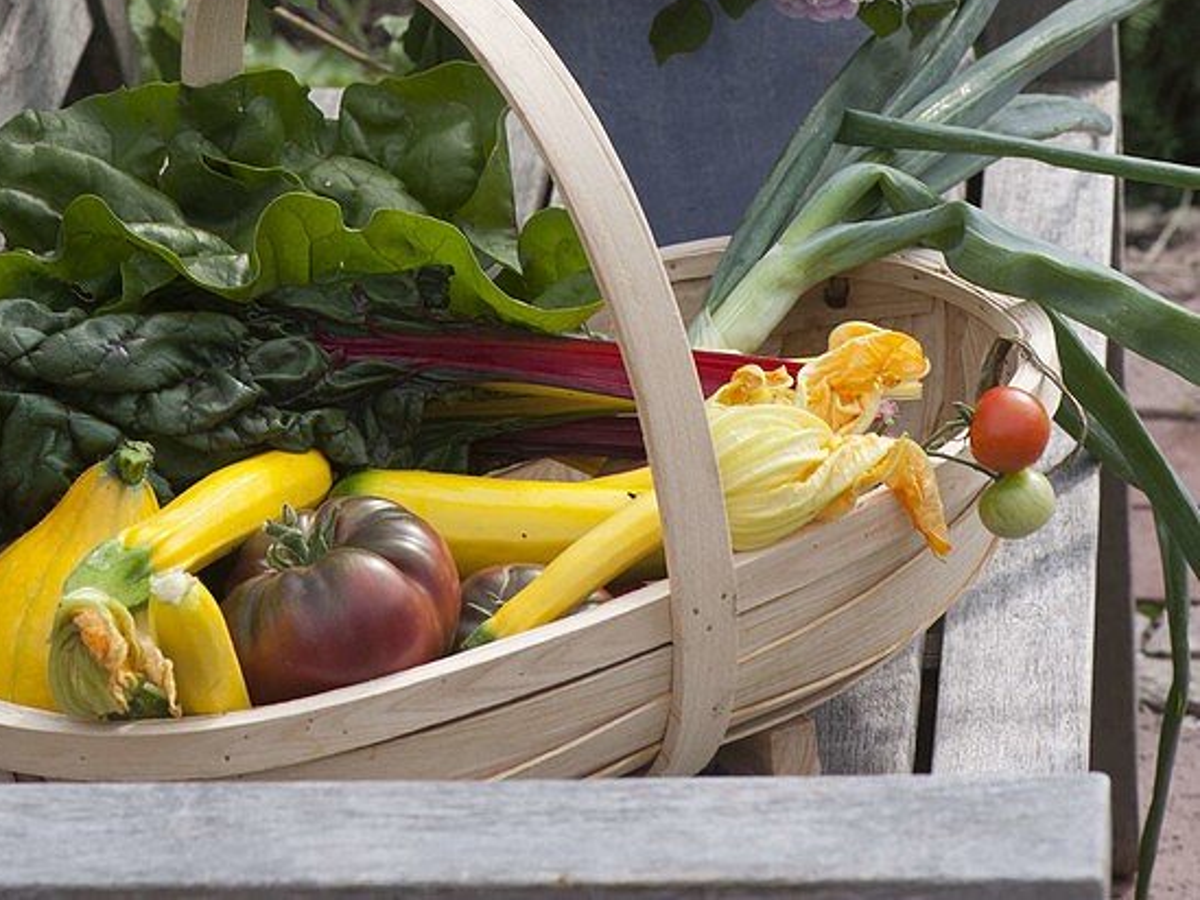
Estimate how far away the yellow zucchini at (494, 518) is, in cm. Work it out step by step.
Opposite edges: (340, 481), (633, 499)
True size ≈ 12.5 cm
Size in the image = √((633 - 340)² + (499 - 481)²) = 294 px
Focal length ≈ 5980 px
Distance = focal length · true size / size in the image = 5980 · 12.5 / 294 = 254.3 cm
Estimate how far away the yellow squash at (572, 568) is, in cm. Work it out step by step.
Opposite edges: (478, 641), (660, 512)
True size ≈ 9.3 cm
Size in the image = √((660 - 478)² + (641 - 512)²) = 223 px
Distance = focal length · true size / size in the image = 5980 · 9.3 / 223 = 249.4 cm
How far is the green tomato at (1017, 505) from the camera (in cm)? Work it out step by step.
Opposite edges: (977, 505), (1056, 505)
True size ≈ 3.3 cm
Size in the image = 1056 - 977 = 79 px
Distance = focal length · true size / size in the image = 5980 · 3.3 / 79 = 249.8 cm
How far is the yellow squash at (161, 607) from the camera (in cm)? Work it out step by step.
Opposite edges: (57, 706), (327, 464)
True size ≈ 14.6 cm
Size in the image = √((327 - 57)² + (706 - 464)²) = 363 px
Distance = focal length · true size / size in the image = 5980 · 14.6 / 363 = 240.5 cm
